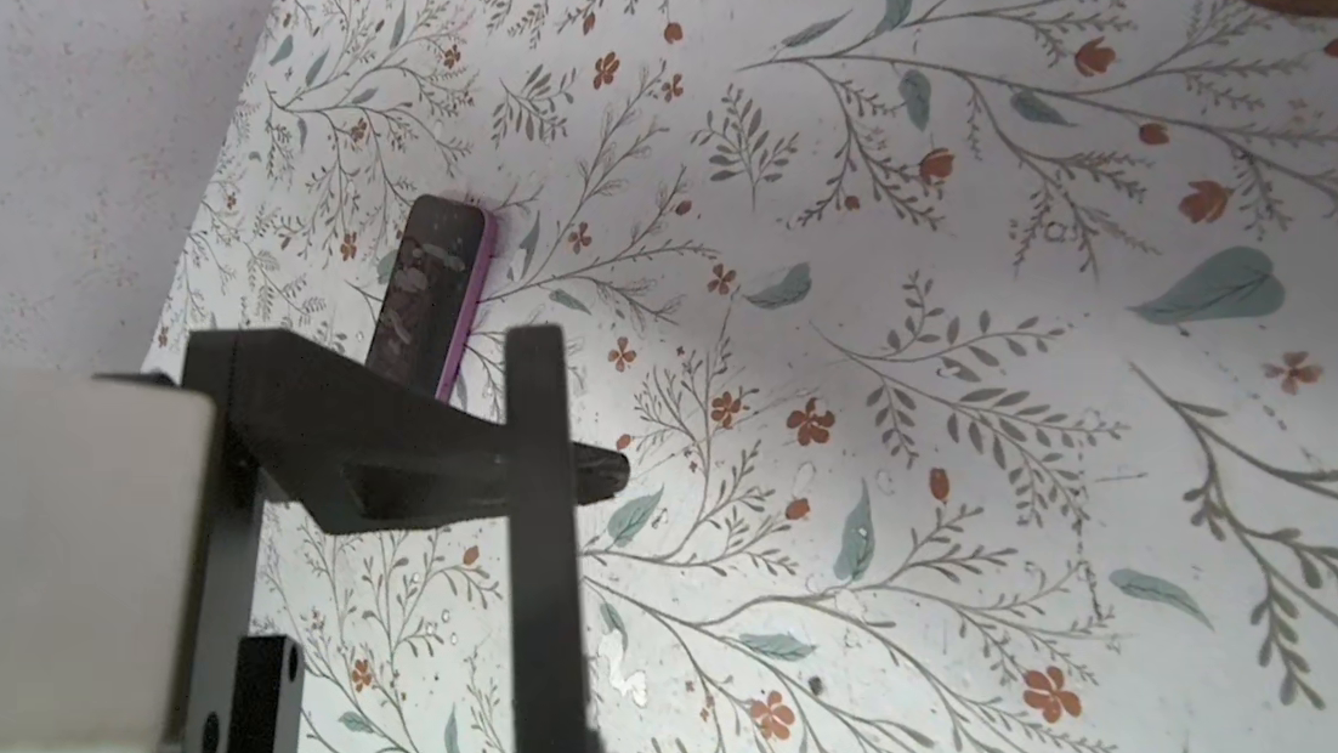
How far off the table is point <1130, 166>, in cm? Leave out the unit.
0.0
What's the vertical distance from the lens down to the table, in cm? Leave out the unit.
27.5
